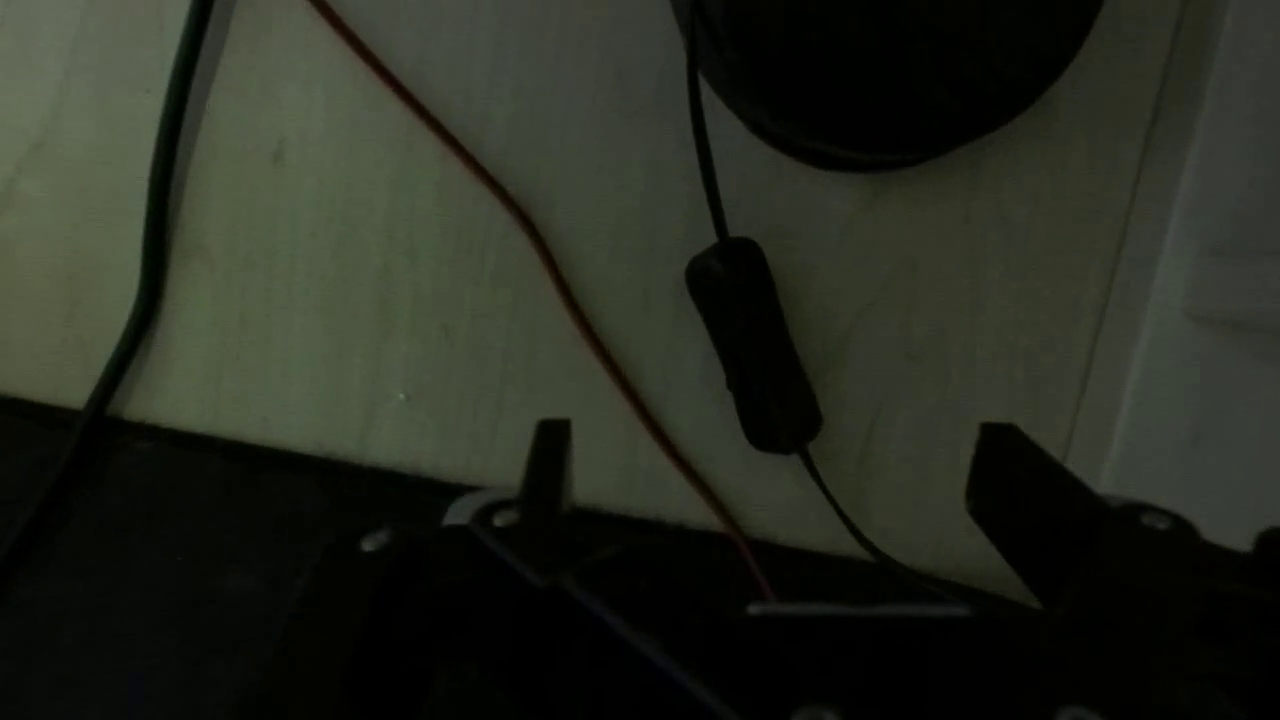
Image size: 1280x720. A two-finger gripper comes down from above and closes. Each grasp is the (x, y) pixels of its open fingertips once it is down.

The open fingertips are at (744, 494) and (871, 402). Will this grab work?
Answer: No

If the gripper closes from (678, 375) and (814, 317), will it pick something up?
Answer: Yes

